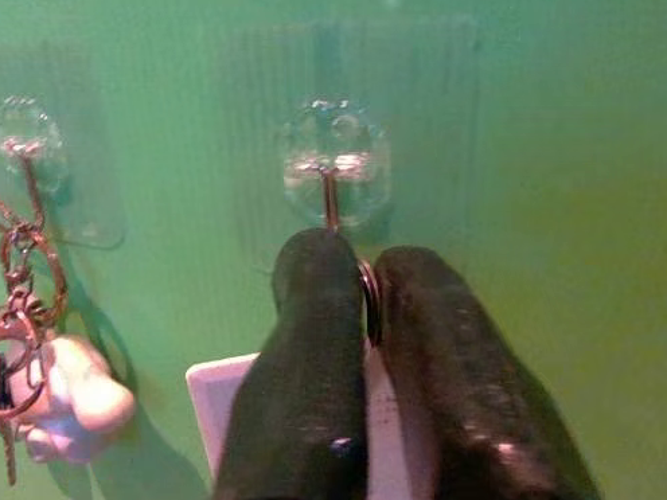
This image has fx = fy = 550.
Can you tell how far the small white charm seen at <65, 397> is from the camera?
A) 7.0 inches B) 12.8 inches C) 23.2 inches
A
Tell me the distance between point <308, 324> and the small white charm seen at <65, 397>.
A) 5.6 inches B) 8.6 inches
A
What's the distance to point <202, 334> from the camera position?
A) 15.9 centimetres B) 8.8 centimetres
A
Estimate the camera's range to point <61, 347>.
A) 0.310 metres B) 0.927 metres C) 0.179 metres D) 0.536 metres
C
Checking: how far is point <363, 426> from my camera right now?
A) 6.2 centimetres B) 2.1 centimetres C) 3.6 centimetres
A
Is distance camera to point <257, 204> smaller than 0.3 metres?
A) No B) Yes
B
